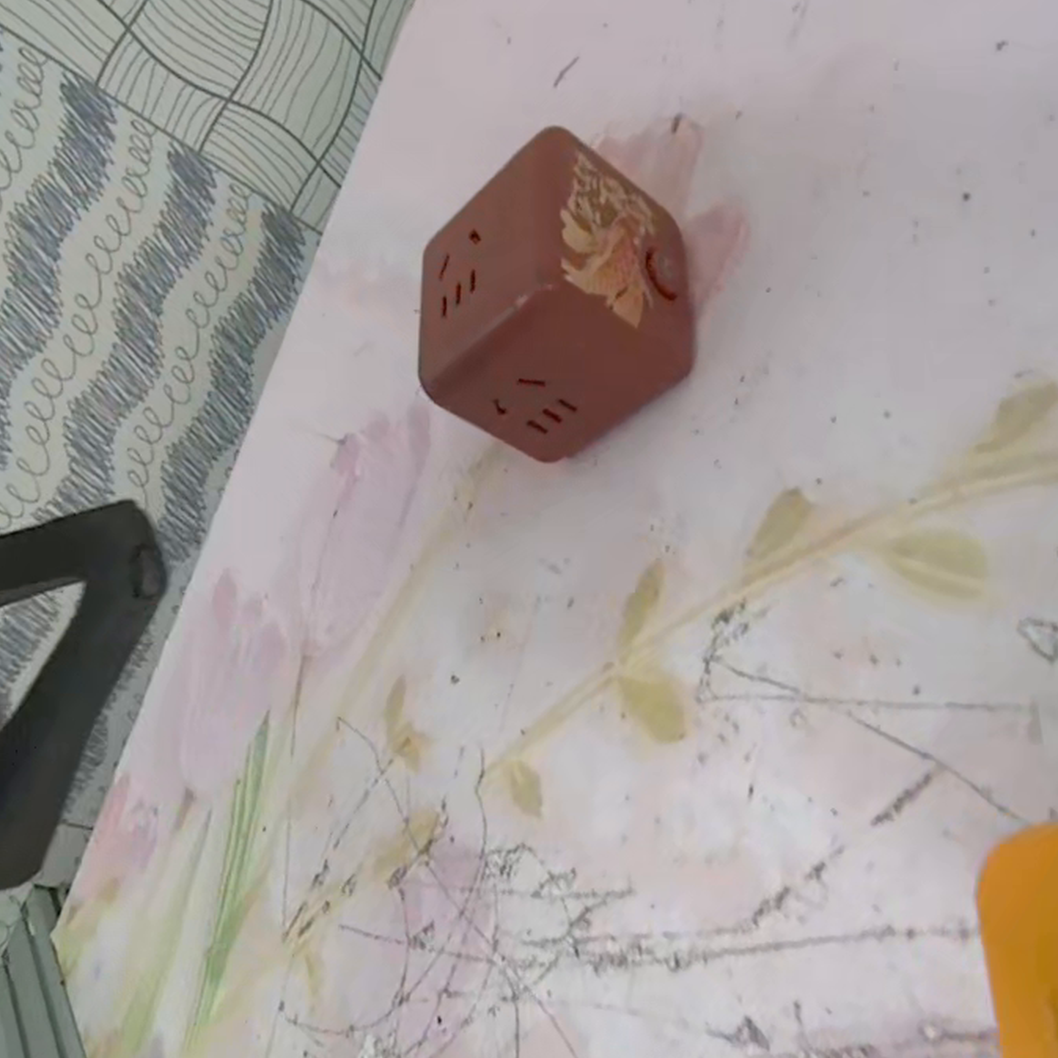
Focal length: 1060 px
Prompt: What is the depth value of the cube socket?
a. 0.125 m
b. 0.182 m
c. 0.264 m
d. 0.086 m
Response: c. 0.264 m

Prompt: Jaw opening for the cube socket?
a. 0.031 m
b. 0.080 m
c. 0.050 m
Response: b. 0.080 m

